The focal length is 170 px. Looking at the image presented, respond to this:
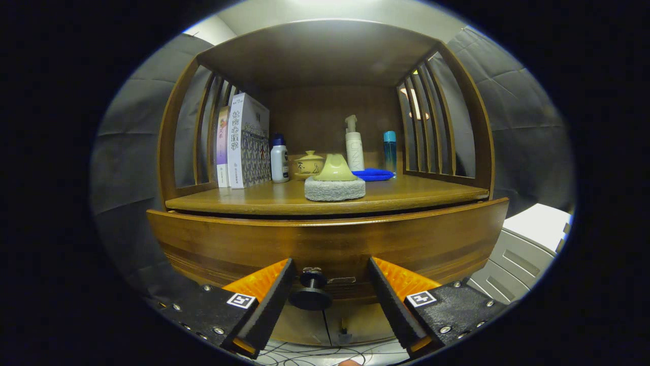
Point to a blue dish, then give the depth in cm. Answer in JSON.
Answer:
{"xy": [375, 174], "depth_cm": 35.1}

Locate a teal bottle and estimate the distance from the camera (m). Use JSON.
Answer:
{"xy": [389, 149], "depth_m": 0.413}

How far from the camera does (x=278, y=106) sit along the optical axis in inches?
18.90

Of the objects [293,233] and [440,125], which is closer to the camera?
[293,233]

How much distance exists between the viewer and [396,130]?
0.492m

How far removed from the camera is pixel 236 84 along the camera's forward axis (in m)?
0.356

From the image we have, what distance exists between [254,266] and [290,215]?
77mm

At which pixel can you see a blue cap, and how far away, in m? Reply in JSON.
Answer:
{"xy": [278, 140], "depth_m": 0.379}

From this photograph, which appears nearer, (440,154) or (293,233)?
(293,233)

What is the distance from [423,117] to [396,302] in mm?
435

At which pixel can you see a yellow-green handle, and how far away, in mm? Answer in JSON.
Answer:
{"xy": [334, 169], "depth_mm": 192}

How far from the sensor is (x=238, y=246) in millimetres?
143

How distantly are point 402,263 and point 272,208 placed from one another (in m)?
0.156

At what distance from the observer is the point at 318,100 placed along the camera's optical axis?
1.569ft

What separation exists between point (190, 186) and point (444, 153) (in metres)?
0.546

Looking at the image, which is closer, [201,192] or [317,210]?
[317,210]

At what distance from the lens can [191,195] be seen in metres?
0.237

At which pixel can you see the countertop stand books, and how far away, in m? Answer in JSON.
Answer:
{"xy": [243, 143], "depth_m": 0.305}

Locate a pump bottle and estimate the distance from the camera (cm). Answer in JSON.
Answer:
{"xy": [354, 143], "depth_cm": 41.6}

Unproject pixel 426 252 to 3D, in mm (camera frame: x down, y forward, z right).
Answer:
(76, 144, 102)

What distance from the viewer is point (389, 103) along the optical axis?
0.475 metres

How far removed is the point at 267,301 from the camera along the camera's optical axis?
7.2 centimetres

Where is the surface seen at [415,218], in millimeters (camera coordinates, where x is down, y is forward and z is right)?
(31, 139, 79)
